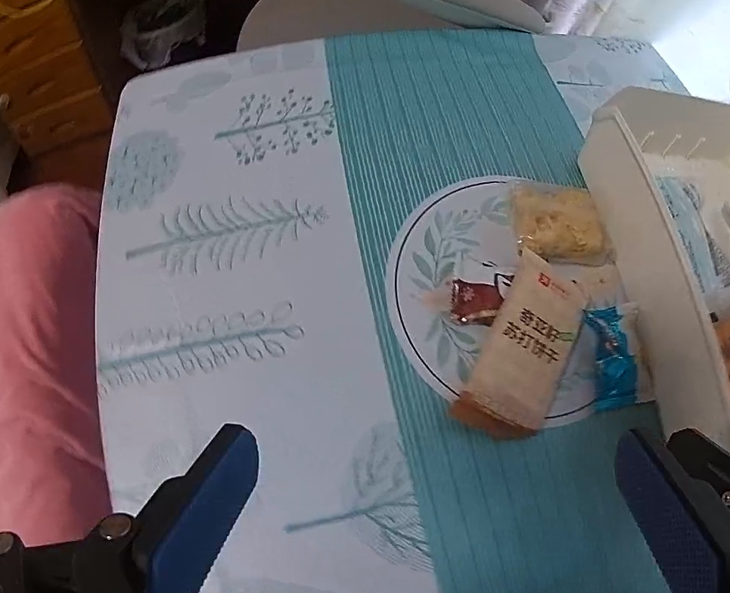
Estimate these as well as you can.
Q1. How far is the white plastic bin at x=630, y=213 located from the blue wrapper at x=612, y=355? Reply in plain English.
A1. My estimate is 10.8cm.

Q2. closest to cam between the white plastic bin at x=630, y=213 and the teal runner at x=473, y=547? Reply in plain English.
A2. That's the teal runner.

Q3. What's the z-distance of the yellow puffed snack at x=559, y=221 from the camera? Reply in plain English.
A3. That's 32.3cm.

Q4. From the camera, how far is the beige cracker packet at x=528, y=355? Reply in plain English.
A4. About 29.2cm from the camera.

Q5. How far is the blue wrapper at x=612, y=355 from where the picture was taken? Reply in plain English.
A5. Estimated at 29.1cm.

